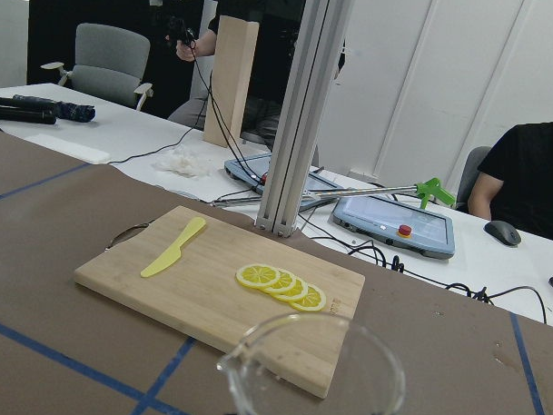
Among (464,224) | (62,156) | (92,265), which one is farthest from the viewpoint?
(464,224)

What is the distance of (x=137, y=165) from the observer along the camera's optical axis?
1115mm

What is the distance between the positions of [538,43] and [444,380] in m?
2.209

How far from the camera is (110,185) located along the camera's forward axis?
0.760 metres

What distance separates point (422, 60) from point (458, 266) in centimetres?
165.1

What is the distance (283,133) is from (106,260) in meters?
0.314

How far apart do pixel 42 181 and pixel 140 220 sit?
0.205 metres

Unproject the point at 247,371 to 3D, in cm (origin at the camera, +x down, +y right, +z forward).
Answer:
(10.8, -1.9, 27.6)

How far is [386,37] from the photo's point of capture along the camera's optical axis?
7.558 ft

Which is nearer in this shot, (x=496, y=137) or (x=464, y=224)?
(x=464, y=224)

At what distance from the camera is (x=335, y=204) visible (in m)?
1.156

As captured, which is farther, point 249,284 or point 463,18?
point 463,18

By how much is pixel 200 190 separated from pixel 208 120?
396mm

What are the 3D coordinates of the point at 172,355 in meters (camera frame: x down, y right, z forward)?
(0.159, -0.112, 0.449)

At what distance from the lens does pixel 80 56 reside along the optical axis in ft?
8.295

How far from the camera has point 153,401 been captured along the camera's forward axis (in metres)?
0.395

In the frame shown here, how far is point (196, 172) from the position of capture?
3.729 feet

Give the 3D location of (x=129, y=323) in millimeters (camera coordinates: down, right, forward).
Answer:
(132, -167, 476)

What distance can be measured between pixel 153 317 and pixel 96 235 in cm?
19.7

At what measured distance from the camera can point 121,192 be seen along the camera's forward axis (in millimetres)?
748

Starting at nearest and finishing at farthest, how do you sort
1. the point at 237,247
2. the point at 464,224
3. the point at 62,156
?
the point at 237,247 → the point at 62,156 → the point at 464,224

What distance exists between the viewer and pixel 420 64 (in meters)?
2.301

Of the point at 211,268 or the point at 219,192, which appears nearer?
the point at 211,268
